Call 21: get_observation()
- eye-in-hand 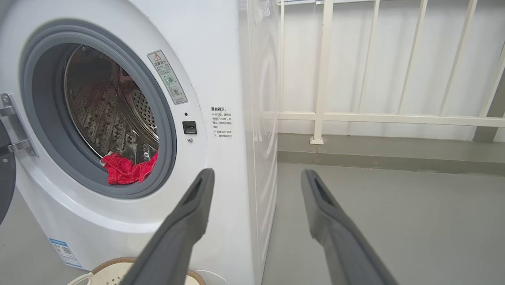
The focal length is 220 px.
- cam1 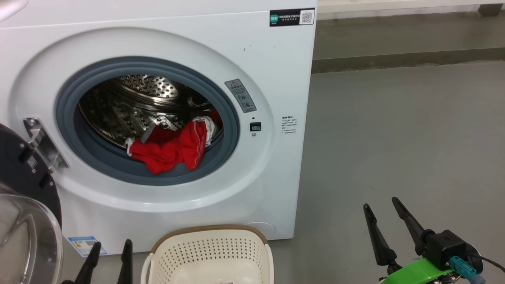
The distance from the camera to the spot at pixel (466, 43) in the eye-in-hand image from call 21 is 897 millimeters.
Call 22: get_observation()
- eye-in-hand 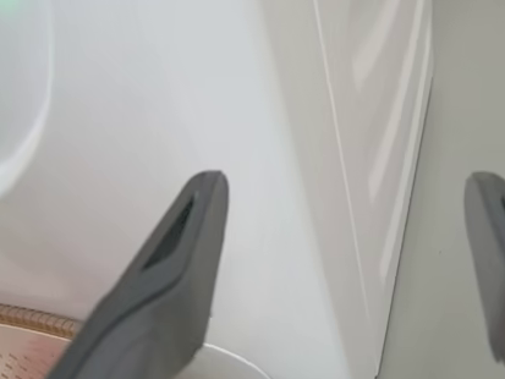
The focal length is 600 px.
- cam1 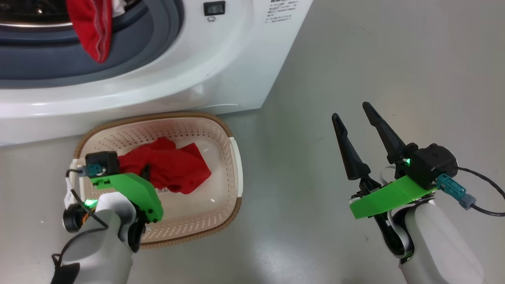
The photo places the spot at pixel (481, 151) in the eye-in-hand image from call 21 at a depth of 1089 millimeters.
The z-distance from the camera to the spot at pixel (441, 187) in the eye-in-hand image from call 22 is 570 millimeters.
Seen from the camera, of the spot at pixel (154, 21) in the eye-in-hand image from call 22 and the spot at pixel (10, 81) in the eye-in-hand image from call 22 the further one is the spot at pixel (10, 81) in the eye-in-hand image from call 22.
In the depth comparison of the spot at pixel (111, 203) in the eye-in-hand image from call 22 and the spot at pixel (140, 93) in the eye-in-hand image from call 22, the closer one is the spot at pixel (140, 93) in the eye-in-hand image from call 22.
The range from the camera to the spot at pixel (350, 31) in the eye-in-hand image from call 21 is 1025 millimeters.
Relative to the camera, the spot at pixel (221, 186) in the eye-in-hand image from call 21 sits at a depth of 368 millimeters.
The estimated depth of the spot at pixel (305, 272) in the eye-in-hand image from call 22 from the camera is 279 millimeters.
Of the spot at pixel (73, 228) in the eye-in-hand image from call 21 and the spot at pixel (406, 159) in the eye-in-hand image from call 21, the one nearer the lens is the spot at pixel (73, 228) in the eye-in-hand image from call 21.
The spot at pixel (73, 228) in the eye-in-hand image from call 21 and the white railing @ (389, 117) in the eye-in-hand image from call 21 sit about 1303 millimeters from each other.
